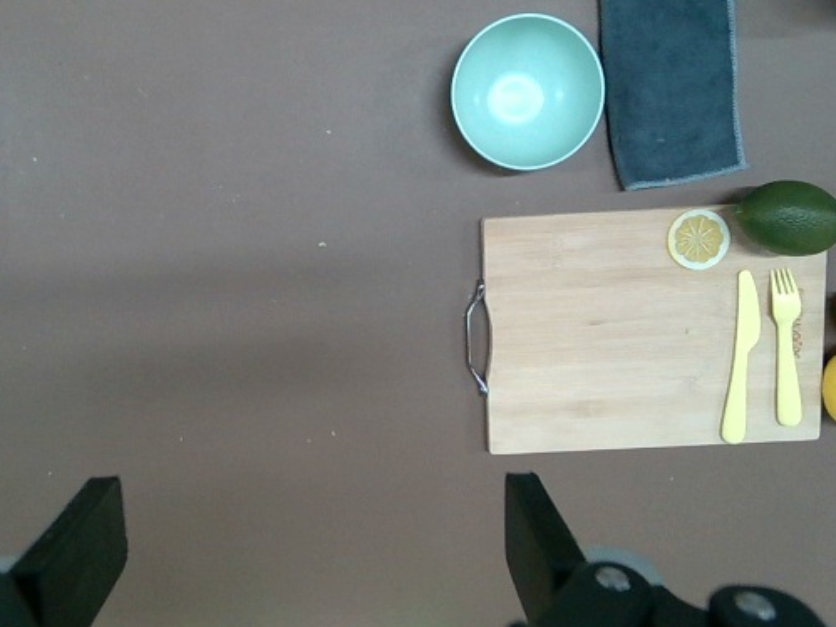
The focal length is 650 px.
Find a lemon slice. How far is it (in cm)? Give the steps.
Position in the image: (699, 237)
Edge pixels: (667, 239), (729, 239)
Size in the image = 729 − 667 = 62 px
Physical size ≈ 5.9 cm
Distance from the camera = focal length × physical size ÷ size in the image = 650 × 5.9 ÷ 62 = 61.9 cm
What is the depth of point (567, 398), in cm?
64.0
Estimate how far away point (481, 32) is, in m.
0.562
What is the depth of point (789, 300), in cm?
61.8
